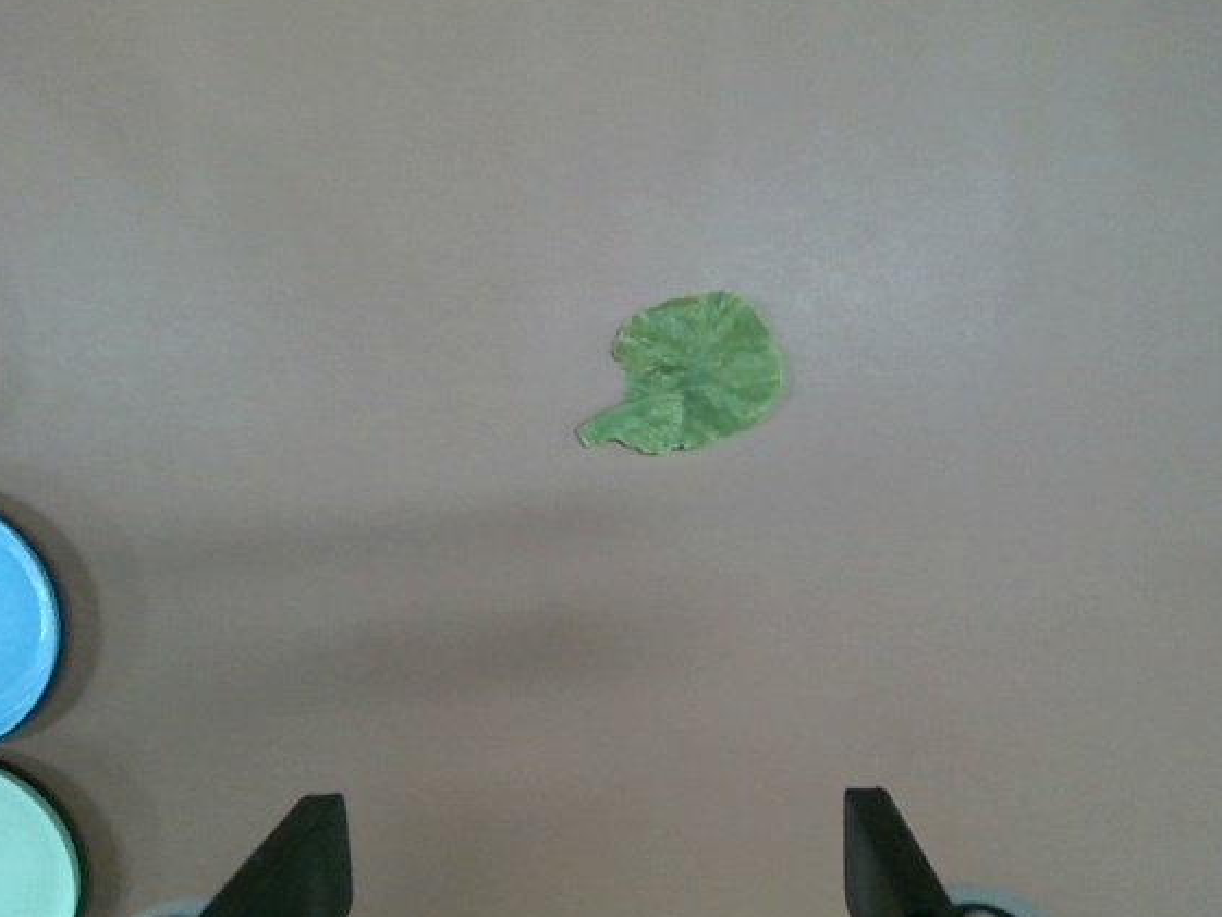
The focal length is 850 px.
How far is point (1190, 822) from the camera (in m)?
0.625
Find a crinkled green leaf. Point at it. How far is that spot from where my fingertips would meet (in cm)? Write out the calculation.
Where the fingertips would meet: at (598, 802), depth: about 16.4 cm
Crinkled green leaf: at (700, 360), depth: about 58.5 cm
Forward = object depth - fingertip depth = 58.5 - 16.4 = 42.1 cm
Right of the fingertips: about 4.3 cm
Down from the fingertips: about -15.3 cm
Total distance = sqrt(forward^2 + right^2 + down^2) = sqrt(42.1^2 + 4.3^2 + (-15.3)^2) = 45.0 cm
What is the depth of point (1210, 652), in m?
0.606
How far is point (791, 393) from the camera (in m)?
0.589
